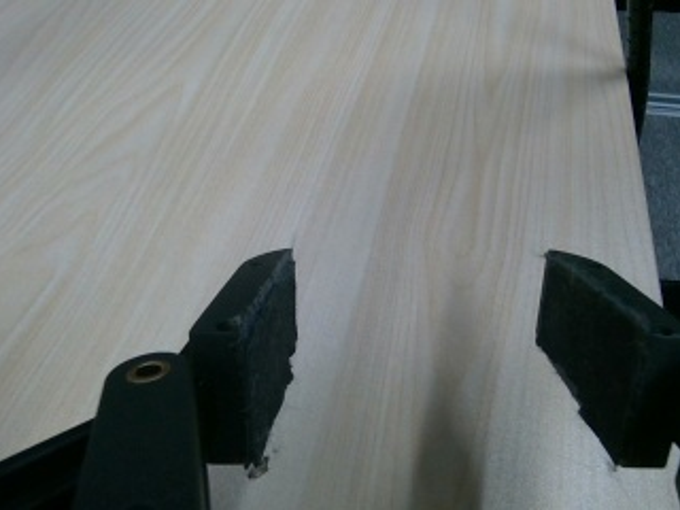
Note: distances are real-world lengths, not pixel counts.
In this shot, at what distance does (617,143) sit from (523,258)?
8.3cm

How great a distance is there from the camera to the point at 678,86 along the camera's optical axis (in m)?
1.111

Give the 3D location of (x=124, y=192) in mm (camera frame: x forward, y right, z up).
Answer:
(220, -98, 29)

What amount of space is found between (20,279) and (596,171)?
24.6cm

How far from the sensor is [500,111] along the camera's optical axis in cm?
22.4

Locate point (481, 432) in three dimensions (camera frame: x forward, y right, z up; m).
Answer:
(0.138, 0.043, -0.054)

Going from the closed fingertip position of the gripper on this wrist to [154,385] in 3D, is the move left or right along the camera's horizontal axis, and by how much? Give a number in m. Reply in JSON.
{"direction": "left", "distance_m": 0.045}

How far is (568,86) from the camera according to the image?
9.08 inches

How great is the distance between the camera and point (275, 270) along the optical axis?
0.302ft

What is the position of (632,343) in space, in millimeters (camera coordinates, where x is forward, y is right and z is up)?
(69, 46, -14)

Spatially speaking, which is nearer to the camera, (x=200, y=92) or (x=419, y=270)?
(x=419, y=270)

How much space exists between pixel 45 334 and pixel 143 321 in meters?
0.036

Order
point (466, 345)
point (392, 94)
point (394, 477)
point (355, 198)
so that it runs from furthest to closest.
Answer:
point (392, 94), point (355, 198), point (466, 345), point (394, 477)

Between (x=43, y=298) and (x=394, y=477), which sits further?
(x=43, y=298)

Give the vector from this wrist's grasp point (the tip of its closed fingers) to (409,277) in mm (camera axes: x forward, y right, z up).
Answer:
(62, 7, -1)

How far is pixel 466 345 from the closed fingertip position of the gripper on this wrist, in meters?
0.054

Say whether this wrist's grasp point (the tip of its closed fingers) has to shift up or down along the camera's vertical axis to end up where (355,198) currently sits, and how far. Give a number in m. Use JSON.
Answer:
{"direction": "up", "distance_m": 0.032}

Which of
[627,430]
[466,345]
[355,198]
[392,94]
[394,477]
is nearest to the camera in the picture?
[627,430]

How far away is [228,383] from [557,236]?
0.488ft

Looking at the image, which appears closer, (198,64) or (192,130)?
(192,130)

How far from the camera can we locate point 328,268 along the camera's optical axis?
18.1 centimetres

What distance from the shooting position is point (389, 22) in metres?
0.285

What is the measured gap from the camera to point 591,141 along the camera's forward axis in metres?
0.205

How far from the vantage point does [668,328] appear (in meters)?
0.066

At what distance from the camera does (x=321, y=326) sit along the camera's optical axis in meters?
0.167

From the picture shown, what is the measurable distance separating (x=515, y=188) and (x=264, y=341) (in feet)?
0.491

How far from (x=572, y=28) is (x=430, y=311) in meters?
0.210
